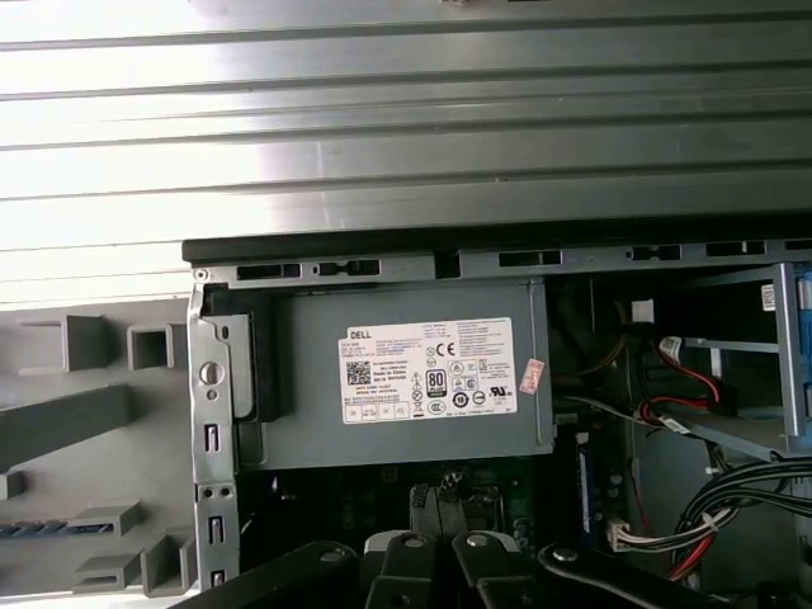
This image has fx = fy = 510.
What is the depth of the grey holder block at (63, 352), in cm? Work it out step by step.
Physical size ≈ 3.6 cm
Opposite edges: (58, 318), (66, 372)
Size in pixels = √((66 - 58)² + (372 - 318)²) = 55 px
Depth = focal length × physical size / size in pixels = 510 × 3.6 / 55 = 33.4 cm
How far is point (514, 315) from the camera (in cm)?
22.4
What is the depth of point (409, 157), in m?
0.38
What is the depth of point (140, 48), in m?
0.38
